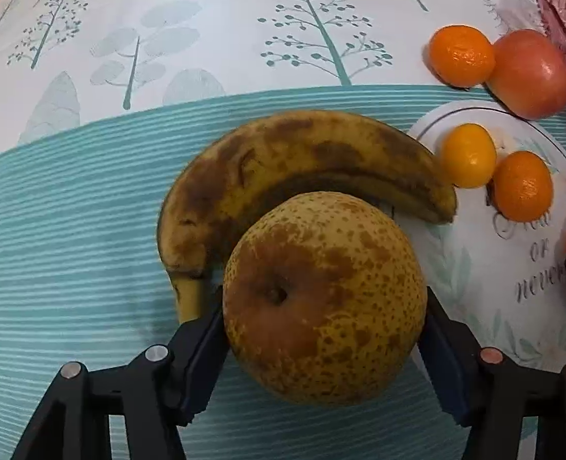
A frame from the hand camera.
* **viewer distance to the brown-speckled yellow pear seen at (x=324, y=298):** 8 centimeters
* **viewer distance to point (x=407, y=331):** 8 centimeters
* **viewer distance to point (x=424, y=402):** 12 centimeters
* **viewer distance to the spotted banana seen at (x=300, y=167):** 12 centimeters
